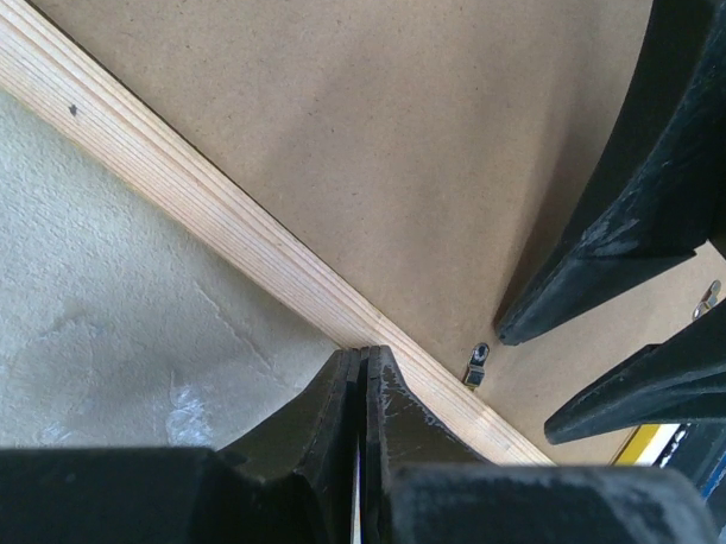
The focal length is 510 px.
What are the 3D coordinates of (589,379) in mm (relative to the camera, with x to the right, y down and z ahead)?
(100, 47, 218)

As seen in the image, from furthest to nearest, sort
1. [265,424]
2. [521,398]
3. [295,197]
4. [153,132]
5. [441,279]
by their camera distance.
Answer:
[521,398] > [441,279] > [295,197] > [153,132] > [265,424]

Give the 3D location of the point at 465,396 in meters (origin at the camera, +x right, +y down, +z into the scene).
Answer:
(0.038, 0.046, 0.185)

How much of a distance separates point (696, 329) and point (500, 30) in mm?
103

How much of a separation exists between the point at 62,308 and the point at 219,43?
2.95 inches

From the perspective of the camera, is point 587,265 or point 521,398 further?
point 521,398

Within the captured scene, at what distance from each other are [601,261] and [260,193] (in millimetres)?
104

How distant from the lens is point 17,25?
105 mm

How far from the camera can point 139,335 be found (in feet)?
0.453

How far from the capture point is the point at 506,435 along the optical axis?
0.199 m

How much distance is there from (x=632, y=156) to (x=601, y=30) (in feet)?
0.221

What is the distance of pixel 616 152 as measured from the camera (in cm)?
13.6

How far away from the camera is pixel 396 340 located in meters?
0.165

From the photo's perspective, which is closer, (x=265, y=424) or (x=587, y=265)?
(x=265, y=424)

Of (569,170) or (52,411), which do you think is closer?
(52,411)

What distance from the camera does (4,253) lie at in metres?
0.120

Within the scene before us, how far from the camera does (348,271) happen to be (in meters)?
0.155

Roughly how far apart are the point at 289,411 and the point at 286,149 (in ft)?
0.236

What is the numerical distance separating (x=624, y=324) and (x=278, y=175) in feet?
0.543

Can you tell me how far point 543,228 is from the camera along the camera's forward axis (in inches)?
7.18

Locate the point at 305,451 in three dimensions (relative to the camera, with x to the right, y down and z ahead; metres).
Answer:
(-0.008, 0.026, 0.075)

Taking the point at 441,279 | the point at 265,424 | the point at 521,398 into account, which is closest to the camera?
the point at 265,424

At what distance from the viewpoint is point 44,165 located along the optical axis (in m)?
0.119
